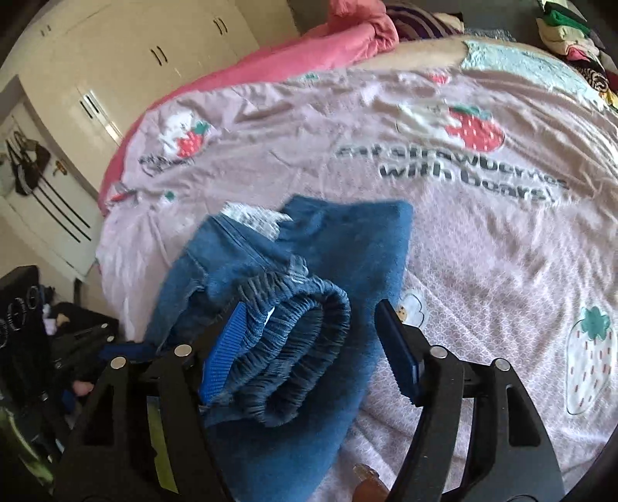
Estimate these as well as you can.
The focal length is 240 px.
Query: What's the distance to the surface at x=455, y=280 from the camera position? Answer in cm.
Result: 12.9 cm
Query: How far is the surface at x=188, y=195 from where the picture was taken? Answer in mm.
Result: 369 mm
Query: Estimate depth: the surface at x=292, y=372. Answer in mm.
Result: 108 mm
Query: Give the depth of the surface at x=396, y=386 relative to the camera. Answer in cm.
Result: 10.4 cm
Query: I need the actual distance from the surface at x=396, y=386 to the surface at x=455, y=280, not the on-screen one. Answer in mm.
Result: 75 mm
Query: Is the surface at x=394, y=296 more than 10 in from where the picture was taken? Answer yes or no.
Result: no
